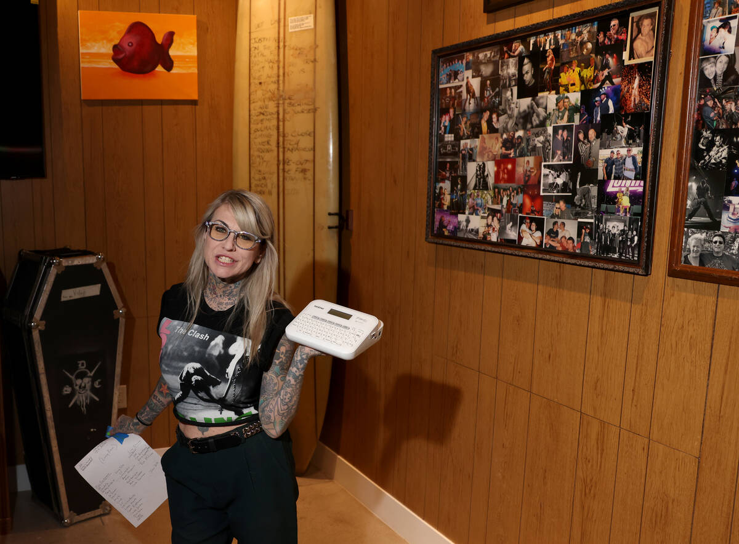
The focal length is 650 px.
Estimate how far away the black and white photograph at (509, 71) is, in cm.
203.1
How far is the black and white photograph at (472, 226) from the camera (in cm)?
222.9
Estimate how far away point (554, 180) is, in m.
1.895
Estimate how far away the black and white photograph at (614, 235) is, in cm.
173.7
